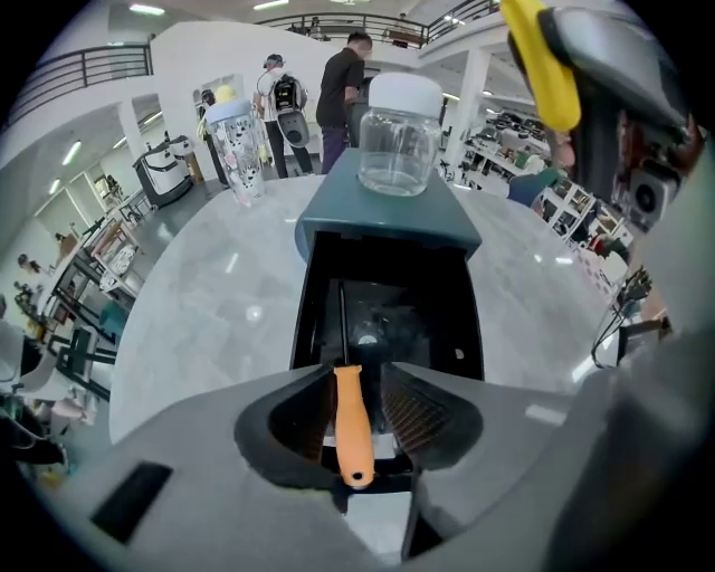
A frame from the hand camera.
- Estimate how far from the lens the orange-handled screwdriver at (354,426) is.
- 10.1 centimetres.
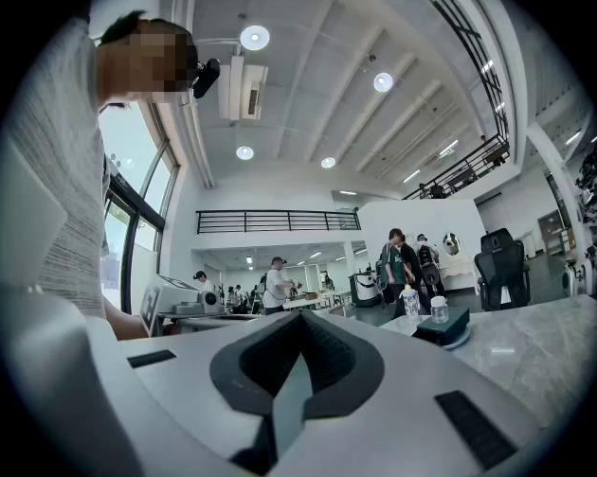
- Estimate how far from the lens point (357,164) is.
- 574.8 centimetres.
